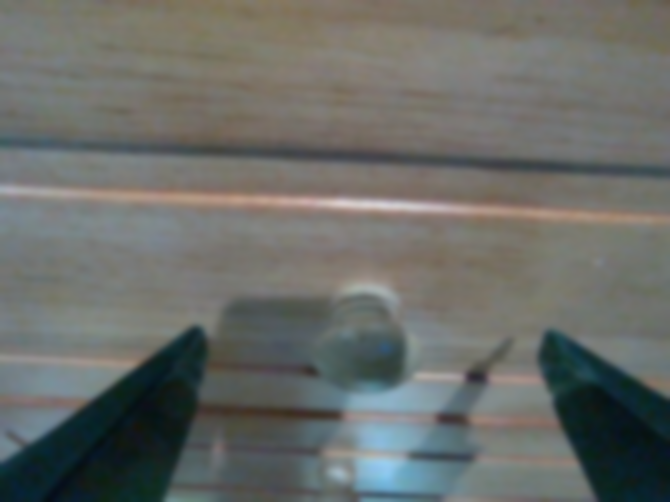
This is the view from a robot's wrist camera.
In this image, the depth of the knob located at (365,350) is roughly 86 millimetres.
